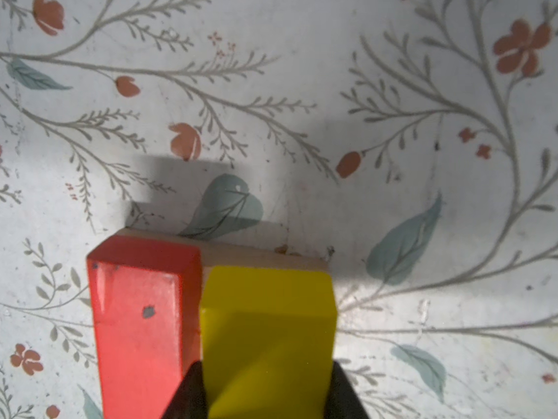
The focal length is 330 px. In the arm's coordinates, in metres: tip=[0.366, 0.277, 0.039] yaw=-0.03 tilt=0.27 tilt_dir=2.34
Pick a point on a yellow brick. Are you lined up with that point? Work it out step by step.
Yellow brick: pixel (267, 312)
Where the gripper would land: (263, 380)
Error right in the picture: about 0.004 m
Error up in the picture: about 0.032 m
Picture right, in the arm's axes = (cos(yaw), sin(yaw)) = (cos(-0.03), sin(-0.03)) = (1.000, -0.030)
Picture up, in the arm's axes = (-sin(yaw), cos(yaw)) = (0.030, 1.000)
Move = error right * picture right + error up * picture up = 0.004 * (1.000, -0.030) + 0.032 * (0.030, 1.000) = (0.005, 0.032) m
New position = tip + move = (0.366, 0.277) + (0.005, 0.032) = (0.371, 0.309) m
Distance to move = sqrt(0.005^2 + 0.032^2) = 0.032 m
Lined up (within 0.02 m)? 0.032 >= 0.02, so no
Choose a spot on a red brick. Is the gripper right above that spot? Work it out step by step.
Red brick: pixel (141, 328)
Where the gripper would land: (263, 380)
Error right in the picture: about -0.035 m
Error up in the picture: about 0.013 m
Picture right, in the arm's axes = (cos(yaw), sin(yaw)) = (cos(-0.03), sin(-0.03)) = (1.000, -0.030)
Picture up, in the arm's axes = (-sin(yaw), cos(yaw)) = (0.030, 1.000)
Move = error right * picture right + error up * picture up = -0.035 * (1.000, -0.030) + 0.013 * (0.030, 1.000) = (-0.035, 0.014) m
New position = tip + move = (0.366, 0.277) + (-0.035, 0.014) = (0.331, 0.291) m
Distance to move = sqrt((-0.035)^2 + 0.014^2) = 0.038 m
Lined up (within 0.02 m)? 0.038 >= 0.02, so no
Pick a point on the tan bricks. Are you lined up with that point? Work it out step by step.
Tan bricks: pixel (260, 256)
Where the gripper would land: (263, 380)
Error right in the picture: about -0.006 m
Error up in the picture: about 0.025 m
Picture right, in the arm's axes = (cos(yaw), sin(yaw)) = (cos(-0.03), sin(-0.03)) = (1.000, -0.030)
Picture up, in the arm's axes = (-sin(yaw), cos(yaw)) = (0.030, 1.000)
Move = error right * picture right + error up * picture up = -0.006 * (1.000, -0.030) + 0.025 * (0.030, 1.000) = (-0.005, 0.025) m
New position = tip + move = (0.366, 0.277) + (-0.005, 0.025) = (0.361, 0.302) m
Distance to move = sqrt((-0.005)^2 + 0.025^2) = 0.025 m
Lined up (within 0.02 m)? 0.025 >= 0.02, so no
